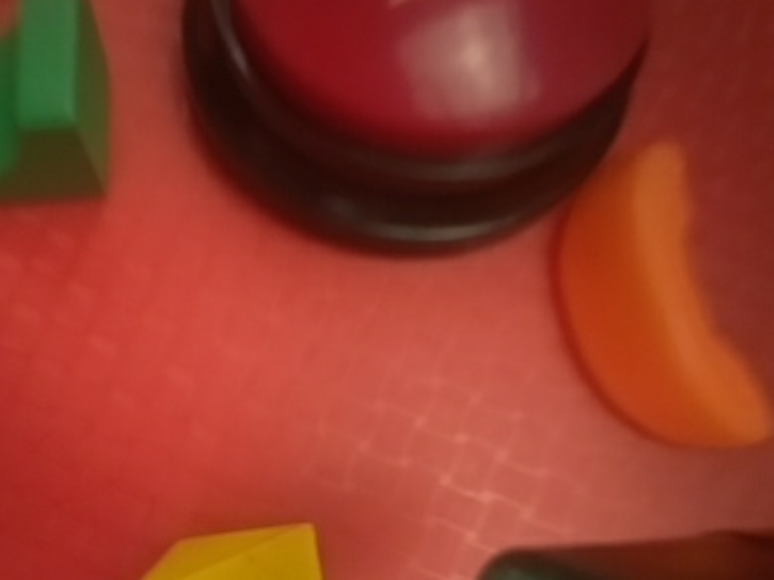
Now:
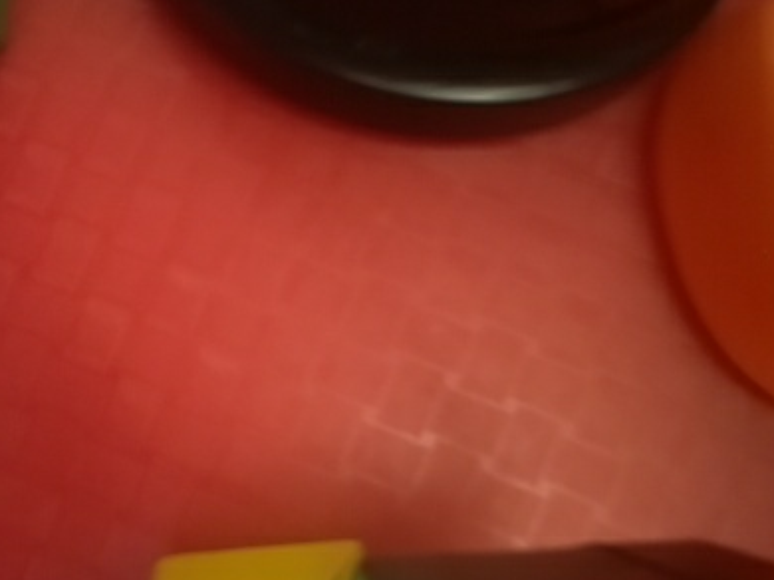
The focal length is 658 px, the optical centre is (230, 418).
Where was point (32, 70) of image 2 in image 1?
[126, 207]
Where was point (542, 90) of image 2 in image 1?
[480, 228]
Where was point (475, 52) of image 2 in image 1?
[429, 206]
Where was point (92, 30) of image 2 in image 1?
[168, 180]
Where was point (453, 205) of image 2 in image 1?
[419, 301]
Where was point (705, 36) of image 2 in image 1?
[596, 179]
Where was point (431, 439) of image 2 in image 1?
[406, 463]
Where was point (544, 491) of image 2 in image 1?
[486, 498]
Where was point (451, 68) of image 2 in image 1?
[413, 217]
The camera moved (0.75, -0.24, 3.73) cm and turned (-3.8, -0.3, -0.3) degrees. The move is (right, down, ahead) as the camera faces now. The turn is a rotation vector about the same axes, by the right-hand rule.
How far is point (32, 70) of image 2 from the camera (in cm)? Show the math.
Match in image 1: (126, 207)
Lens distortion: too large to triangulate
Estimated depth ≈ 8.6 cm
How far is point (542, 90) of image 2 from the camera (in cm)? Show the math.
Match in image 1: (480, 228)
Lens distortion: too large to triangulate
Estimated depth ≈ 7.2 cm
